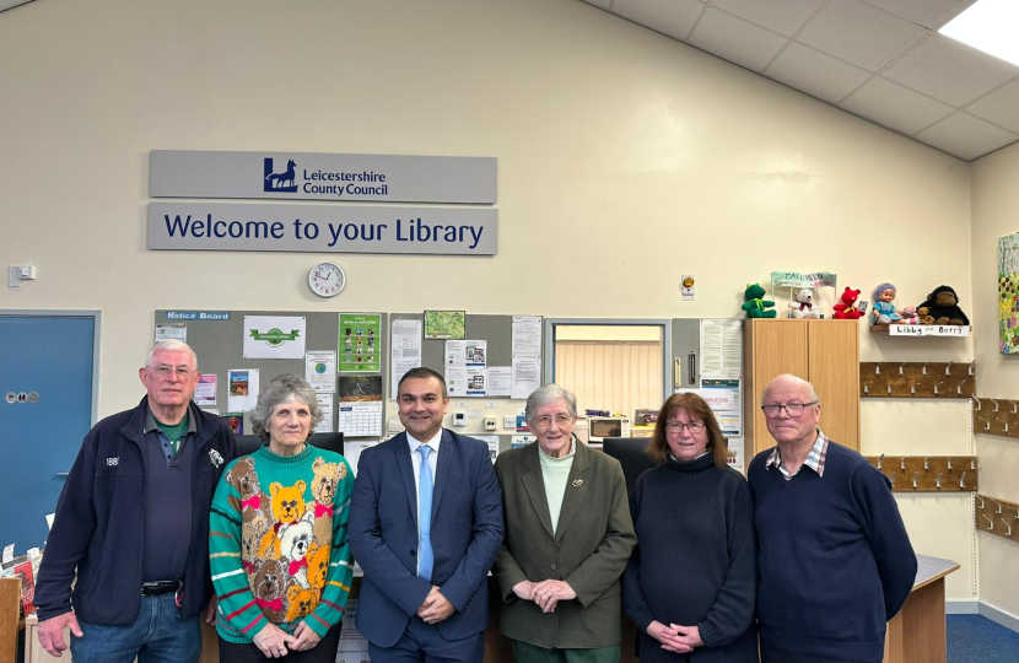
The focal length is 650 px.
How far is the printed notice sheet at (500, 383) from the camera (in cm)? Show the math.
Endpoints: (499, 366), (499, 396)
Real size: about 22.0 cm
Apparent size = 396 - 366 = 30 px
Distance from the camera = focal length * real size / apparent size = 650 * 22.0 / 30 = 476.7 cm
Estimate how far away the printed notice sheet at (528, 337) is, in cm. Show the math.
Endpoints: (526, 315), (527, 358)
Real size: about 30.5 cm
Apparent size = sqrt((527 - 526)^2 + (358 - 315)^2) = 43 px
Distance from the camera = focal length * real size / apparent size = 650 * 30.5 / 43 = 461.0 cm
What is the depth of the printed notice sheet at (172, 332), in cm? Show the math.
Endpoints: (154, 331), (187, 332)
Real size: about 22.6 cm
Apparent size = sqrt((187 - 154)^2 + (332 - 331)^2) = 33 px
Distance from the camera = focal length * real size / apparent size = 650 * 22.6 / 33 = 445.2 cm
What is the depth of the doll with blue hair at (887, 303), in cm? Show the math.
Endpoints: (887, 283), (887, 324)
Real size: about 30.0 cm
Apparent size = 324 - 283 = 41 px
Distance from the camera = focal length * real size / apparent size = 650 * 30.0 / 41 = 475.6 cm
